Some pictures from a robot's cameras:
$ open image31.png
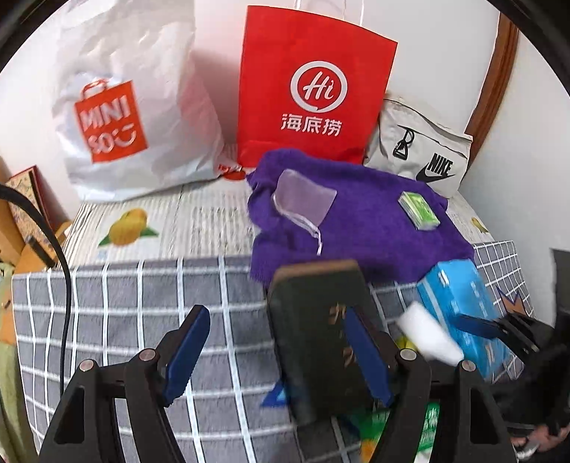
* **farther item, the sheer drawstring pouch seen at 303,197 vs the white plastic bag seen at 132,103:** The sheer drawstring pouch.
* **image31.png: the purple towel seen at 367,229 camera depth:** 31.0 cm.
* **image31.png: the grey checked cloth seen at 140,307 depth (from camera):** 17.4 cm.
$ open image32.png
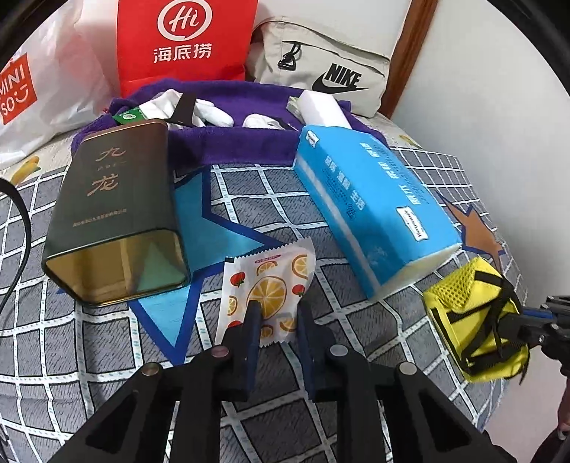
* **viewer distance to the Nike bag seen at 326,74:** 35.0 cm.
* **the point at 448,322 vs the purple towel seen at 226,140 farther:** The purple towel seen at 226,140.
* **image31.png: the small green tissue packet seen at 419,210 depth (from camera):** 33.8 cm.
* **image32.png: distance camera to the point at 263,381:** 10.4 cm.
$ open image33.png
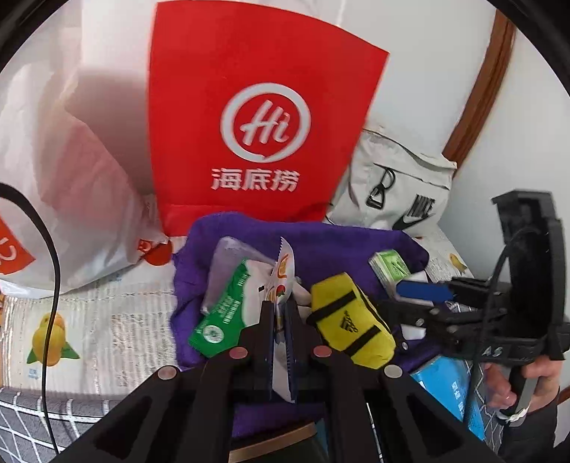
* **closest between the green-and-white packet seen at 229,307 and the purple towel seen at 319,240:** The green-and-white packet.
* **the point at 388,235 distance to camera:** 34.3 cm.
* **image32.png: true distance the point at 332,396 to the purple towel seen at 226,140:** 20.4 cm.
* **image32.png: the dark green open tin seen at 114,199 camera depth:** 8.8 cm.
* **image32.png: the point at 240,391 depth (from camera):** 5.8 cm.
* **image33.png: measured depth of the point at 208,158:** 20.9 cm.
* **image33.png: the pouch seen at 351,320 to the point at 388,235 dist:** 18.7 cm.
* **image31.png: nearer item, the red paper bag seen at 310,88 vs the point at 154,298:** The point at 154,298.
